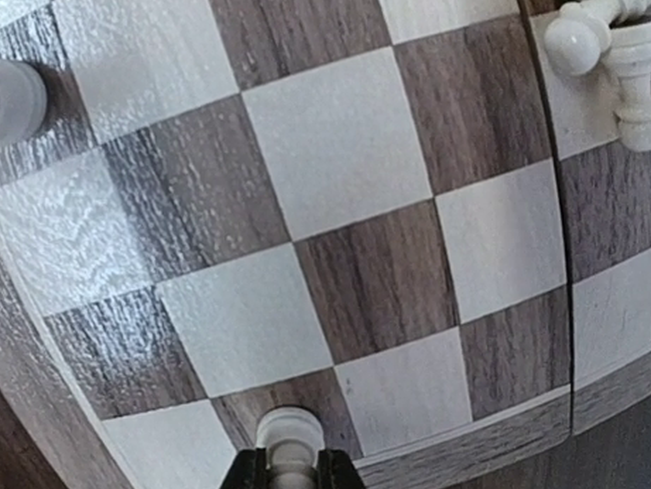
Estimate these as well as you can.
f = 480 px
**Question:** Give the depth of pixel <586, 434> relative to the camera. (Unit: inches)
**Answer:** 6

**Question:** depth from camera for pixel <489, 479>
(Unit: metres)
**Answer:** 0.16

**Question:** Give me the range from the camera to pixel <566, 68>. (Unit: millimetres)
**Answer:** 77

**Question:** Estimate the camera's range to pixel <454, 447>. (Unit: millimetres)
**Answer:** 117

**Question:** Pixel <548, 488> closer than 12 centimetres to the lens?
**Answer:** no

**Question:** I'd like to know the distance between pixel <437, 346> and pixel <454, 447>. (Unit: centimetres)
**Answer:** 3

